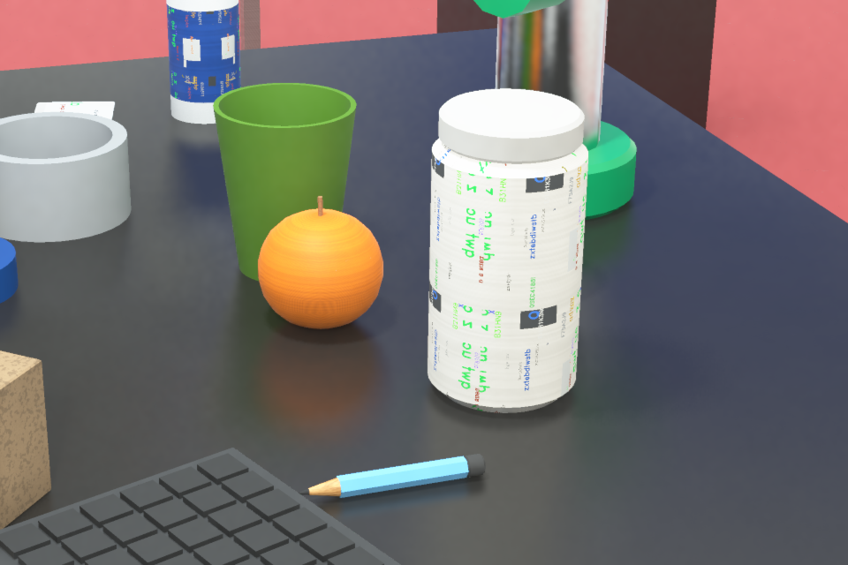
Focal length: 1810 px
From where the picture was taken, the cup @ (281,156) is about 95.6 centimeters away.
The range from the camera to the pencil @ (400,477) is 79.2 centimeters.
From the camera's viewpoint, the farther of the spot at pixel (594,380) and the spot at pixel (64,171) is the spot at pixel (64,171).
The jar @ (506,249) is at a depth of 82.3 centimeters.
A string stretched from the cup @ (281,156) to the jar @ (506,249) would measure 18.2 centimeters.
